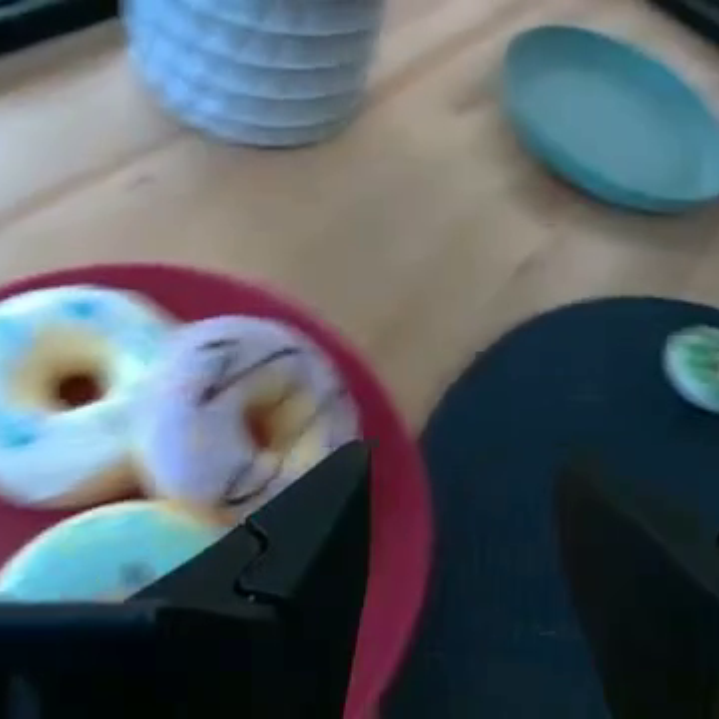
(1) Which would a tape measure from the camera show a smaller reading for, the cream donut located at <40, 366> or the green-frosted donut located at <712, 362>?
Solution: the cream donut
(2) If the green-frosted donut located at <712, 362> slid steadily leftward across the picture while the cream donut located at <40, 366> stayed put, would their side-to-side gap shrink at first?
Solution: yes
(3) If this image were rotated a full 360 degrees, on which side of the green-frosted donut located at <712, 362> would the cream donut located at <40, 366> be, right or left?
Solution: left
